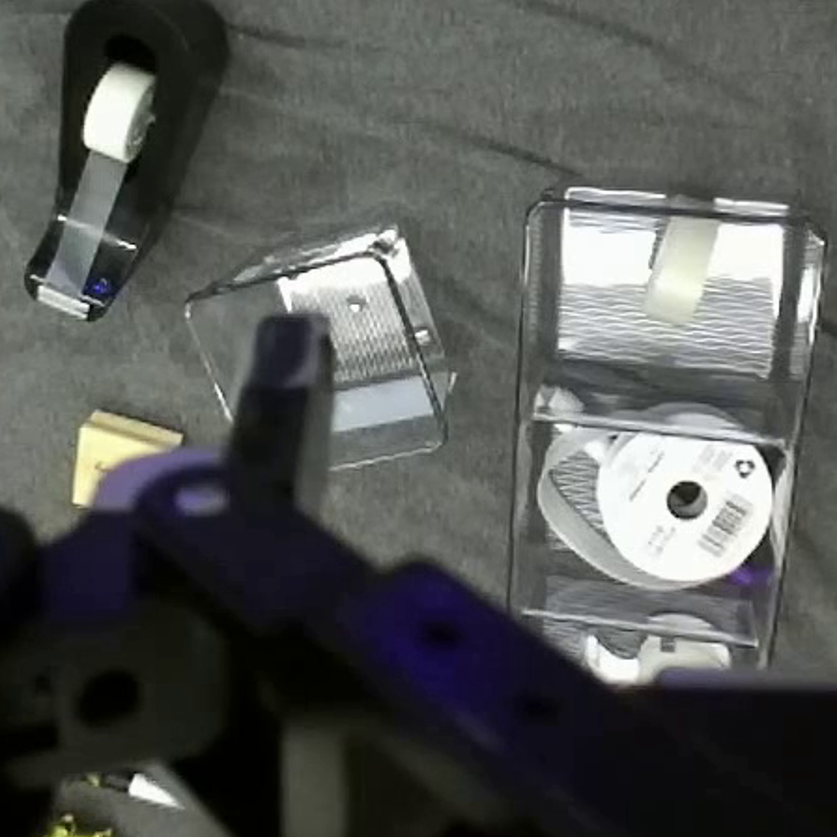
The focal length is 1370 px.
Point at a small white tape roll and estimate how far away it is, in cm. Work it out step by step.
Location: (118, 118)
Endpoints: (105, 156), (134, 67)
Apparent span = √((134 - 105)² + (156 - 67)²) = 94 px
True span ≈ 4.3 cm
Depth = focal length × true span / apparent span = 1370 × 4.3 / 94 = 62.7 cm
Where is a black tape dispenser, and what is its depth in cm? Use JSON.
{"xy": [142, 38], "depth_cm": 60.7}
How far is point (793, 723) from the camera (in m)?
0.093
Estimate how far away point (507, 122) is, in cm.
64.9
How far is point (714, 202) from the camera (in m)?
0.640
